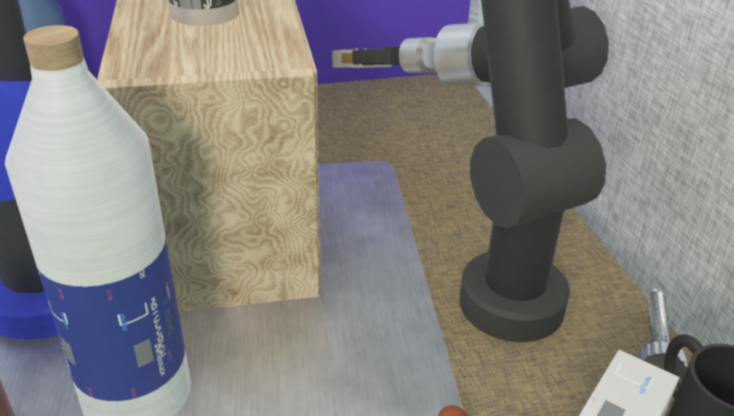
distance camera the mug located at (709, 373)
No need to be exact.
Maybe 56 cm.
Looking at this photo, what's the depth of the bottle located at (97, 235)? No need to be exact.
Roughly 46 cm from the viewpoint.
what is distance of pixel (236, 214) to the camera
No need to be exact.
Estimated at 63 cm.
Estimate how far from the lens pixel (187, 315) is. No need to be exact.
Roughly 68 cm from the viewpoint.
Quick one: pixel (194, 175) or pixel (412, 53), which is farther out from the camera?
Pixel (412, 53) is farther.
Is pixel (160, 201) more distant from the camera than 100 cm?
No
What distance separates pixel (374, 311) from the camera? No need to be exact.
Roughly 69 cm.
